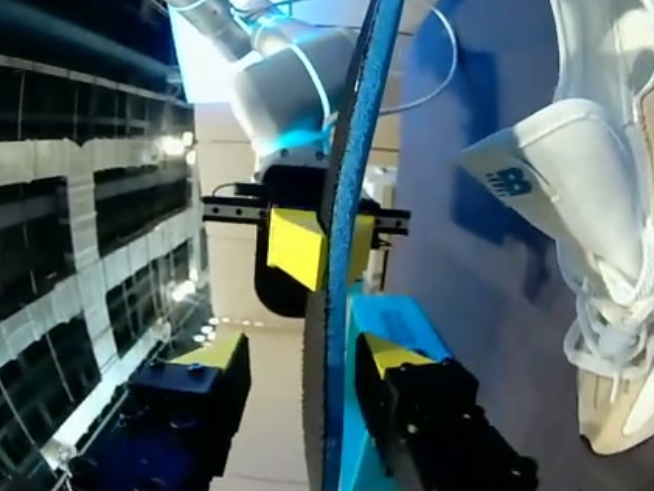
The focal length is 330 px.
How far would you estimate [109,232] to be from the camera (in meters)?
4.631

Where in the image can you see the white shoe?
(617, 202)

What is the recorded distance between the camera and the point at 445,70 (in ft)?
1.735

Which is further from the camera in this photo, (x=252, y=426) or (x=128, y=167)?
(x=128, y=167)

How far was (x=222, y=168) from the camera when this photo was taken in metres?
2.244

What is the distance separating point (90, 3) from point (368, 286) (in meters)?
5.451

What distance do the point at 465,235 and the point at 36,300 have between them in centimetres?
506.4

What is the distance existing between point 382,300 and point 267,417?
1.947 metres

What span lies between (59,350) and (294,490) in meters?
4.284

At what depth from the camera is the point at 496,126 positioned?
366 mm

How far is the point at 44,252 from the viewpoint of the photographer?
3323mm

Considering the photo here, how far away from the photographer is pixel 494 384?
1.092 feet

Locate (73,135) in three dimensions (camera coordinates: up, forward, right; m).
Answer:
(1.505, 3.545, -3.689)

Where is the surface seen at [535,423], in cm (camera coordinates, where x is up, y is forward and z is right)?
(-17.8, 23.7, 20.3)

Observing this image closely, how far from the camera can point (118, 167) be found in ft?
15.225

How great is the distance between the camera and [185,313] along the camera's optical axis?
690.0cm

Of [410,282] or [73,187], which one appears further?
[73,187]

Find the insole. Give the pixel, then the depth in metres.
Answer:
[345,171], 0.079 metres

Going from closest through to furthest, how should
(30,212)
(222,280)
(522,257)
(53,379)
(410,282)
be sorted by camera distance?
(522,257), (410,282), (222,280), (30,212), (53,379)
